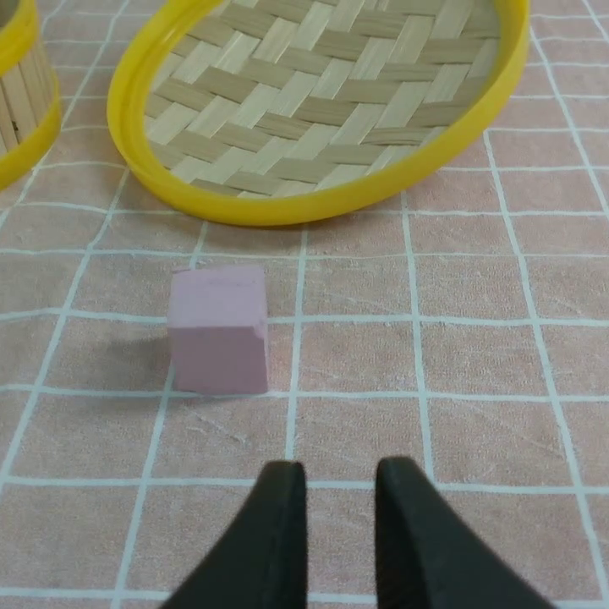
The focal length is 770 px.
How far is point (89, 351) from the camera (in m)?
0.31
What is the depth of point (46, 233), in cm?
37.3
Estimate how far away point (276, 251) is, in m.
0.36
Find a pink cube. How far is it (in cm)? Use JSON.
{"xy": [219, 329], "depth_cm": 27.2}
